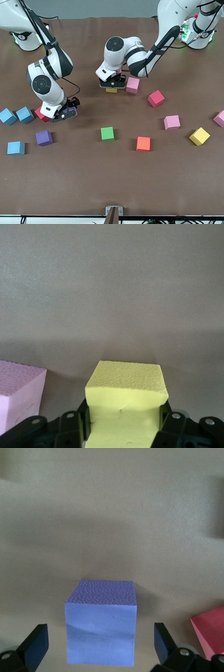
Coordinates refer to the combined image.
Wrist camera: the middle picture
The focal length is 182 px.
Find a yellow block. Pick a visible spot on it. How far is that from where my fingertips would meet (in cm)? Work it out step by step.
Where the fingertips would meet: pixel (126, 406), depth ≈ 16.4 cm
Yellow block: pixel (126, 389), depth ≈ 12.8 cm
Ahead = object depth - fingertip depth = 12.8 - 16.4 = -3.6 cm
Right of the fingertips ≈ 0.2 cm
Down from the fingertips ≈ -2.5 cm
Straight-line distance = √(ahead² + right² + down²) = √((-3.6)² + 0.2² + (-2.5)²) = 4.4 cm
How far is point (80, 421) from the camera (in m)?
0.113
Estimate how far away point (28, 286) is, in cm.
16.6
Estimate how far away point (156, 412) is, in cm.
13.3
